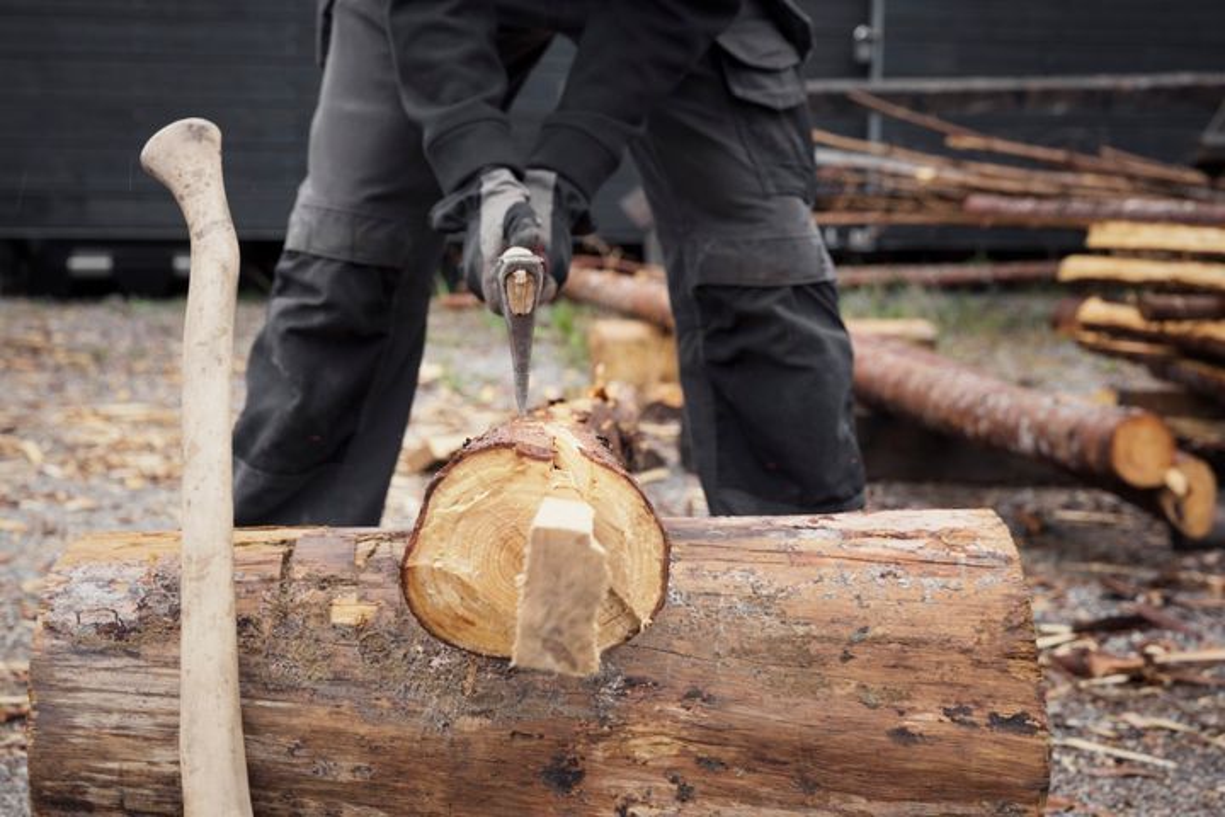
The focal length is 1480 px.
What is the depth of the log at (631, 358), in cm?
556.2
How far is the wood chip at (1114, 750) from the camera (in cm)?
271.7
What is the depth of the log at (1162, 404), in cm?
475.4
